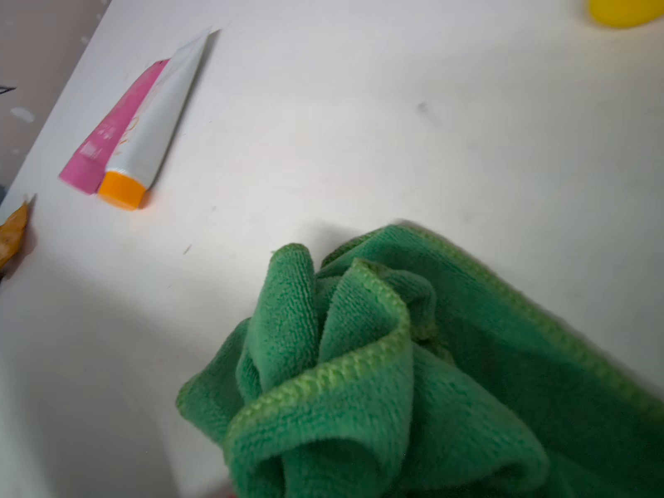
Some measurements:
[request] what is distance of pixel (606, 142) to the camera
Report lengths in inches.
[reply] 3.6
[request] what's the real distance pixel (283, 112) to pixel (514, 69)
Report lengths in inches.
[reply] 4.0
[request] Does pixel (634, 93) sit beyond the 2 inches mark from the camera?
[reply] Yes.
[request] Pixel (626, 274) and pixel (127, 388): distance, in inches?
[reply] 8.6
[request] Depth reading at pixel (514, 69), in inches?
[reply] 4.1
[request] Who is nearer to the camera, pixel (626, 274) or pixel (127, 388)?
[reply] pixel (626, 274)
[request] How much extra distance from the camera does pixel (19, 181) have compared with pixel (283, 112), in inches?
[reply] 8.0
